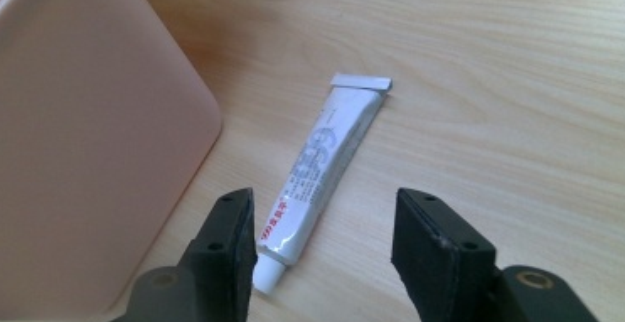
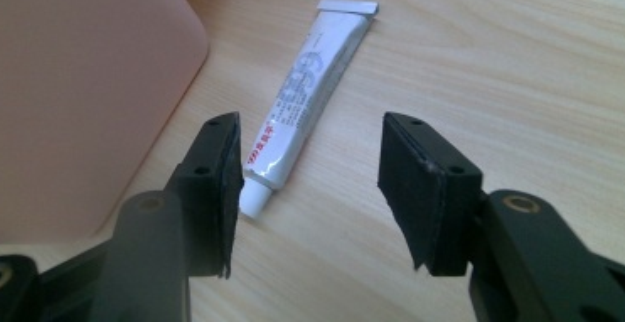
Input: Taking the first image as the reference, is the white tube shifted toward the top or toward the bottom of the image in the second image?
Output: toward the top
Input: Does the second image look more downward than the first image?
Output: yes
